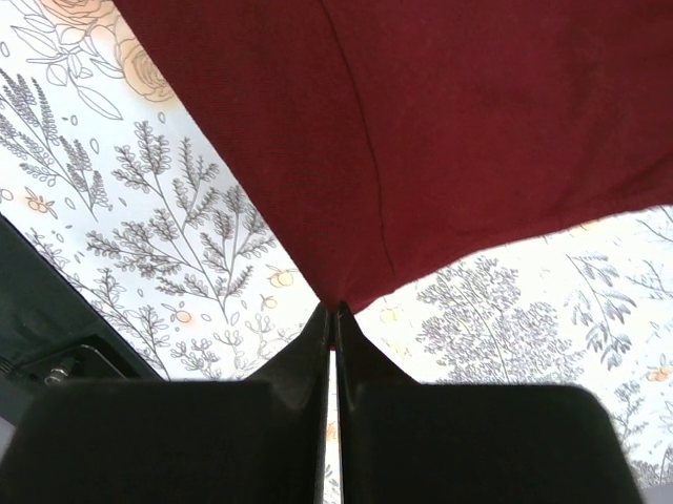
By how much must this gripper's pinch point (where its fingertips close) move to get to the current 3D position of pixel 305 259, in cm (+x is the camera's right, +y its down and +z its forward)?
(-1.6, -1.7, 8.1)

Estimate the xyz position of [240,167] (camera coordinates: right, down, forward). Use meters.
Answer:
(-0.047, -0.044, 0.201)

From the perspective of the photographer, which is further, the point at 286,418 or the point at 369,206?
the point at 369,206

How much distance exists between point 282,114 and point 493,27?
9.6 cm

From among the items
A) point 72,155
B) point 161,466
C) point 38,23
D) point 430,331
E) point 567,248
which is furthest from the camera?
point 430,331

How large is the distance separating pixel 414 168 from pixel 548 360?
0.167m

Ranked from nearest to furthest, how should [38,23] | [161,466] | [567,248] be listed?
[161,466], [38,23], [567,248]

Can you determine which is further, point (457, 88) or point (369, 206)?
point (369, 206)

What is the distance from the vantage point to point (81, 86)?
0.178 m

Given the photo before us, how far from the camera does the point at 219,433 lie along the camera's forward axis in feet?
0.104

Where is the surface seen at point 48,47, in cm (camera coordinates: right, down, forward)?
(-12.0, -8.7, 17.0)

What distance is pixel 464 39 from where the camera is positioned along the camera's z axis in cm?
16.9

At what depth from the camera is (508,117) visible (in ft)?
0.618

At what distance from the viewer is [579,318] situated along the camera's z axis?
251mm

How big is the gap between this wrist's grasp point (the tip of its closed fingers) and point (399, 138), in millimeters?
91

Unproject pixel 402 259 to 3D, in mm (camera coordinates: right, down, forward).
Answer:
(36, 2, 228)

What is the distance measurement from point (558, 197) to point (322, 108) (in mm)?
128

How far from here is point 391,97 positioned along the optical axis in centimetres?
18.2

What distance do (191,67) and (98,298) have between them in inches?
5.77

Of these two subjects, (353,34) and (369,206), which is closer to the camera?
(353,34)

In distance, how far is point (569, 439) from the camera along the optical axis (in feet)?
0.102

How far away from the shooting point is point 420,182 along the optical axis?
0.202 meters

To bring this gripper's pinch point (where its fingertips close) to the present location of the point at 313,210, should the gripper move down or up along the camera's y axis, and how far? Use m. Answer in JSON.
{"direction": "up", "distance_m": 0.043}

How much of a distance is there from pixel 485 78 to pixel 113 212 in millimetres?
191

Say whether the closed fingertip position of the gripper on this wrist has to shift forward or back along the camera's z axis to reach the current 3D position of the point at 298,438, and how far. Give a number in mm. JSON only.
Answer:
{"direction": "back", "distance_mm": 98}

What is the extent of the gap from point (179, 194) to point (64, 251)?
0.078 m

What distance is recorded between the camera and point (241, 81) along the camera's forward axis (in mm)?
181
